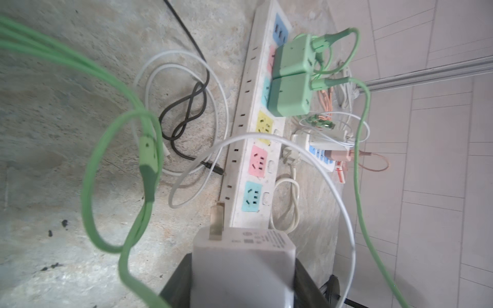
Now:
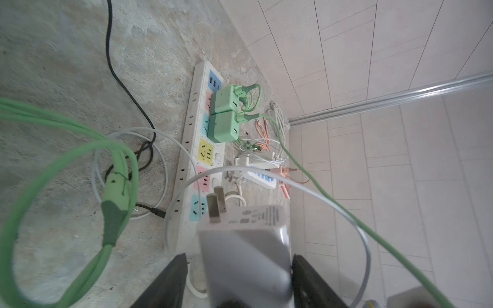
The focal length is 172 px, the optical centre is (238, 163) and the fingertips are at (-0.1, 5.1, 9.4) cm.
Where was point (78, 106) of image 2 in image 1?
[119, 66]
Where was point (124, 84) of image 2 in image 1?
[171, 35]
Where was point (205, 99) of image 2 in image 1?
[268, 57]
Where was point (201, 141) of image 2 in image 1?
[260, 114]
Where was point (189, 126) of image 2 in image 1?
[245, 93]
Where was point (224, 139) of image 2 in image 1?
[289, 113]
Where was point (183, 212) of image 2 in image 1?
[236, 201]
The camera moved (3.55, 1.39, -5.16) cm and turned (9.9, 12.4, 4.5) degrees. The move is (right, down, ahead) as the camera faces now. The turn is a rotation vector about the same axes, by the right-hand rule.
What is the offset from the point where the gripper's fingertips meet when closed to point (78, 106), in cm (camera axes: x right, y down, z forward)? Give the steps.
Same point in image 1: (119, 66)
Lens distortion: small
Without the rotation = (119, 66) rotated by (-9.9, -12.4, -4.5) degrees = (60, 99)
Parallax in x = 60 - 78 = -18 px
Pixels from centre = 60 - 238 = -178 px
Depth = (focal length · move right - pixels from centre · move ahead) / parallax = (172 · 3.55 - (-178) · (-5.16)) / (-18) = (610.6 - 918.48) / (-18) = -307.88 / (-18) = 17.1 cm
Right of the camera ≈ -15.9 cm
Down from the camera ≈ -5.4 cm
Offset = (right, down, depth) - fingertips = (-15.9, -5.4, 17.1) - (-0.1, 5.1, 9.4) = (-15.8, -10.5, 7.7) cm
Between the fingers? no
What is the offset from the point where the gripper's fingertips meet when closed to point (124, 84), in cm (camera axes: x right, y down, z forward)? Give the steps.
Same point in image 1: (171, 35)
Lens distortion: small, but non-square pixels can throw off triangulation
Depth by eye ≈ 21.2 cm
Right of the camera ≈ -14.0 cm
Down from the camera ≈ -9.2 cm
Offset = (right, down, depth) - fingertips = (-14.0, -9.2, 21.2) - (-0.1, 5.1, 9.4) = (-13.9, -14.3, 11.8) cm
Between the fingers? no
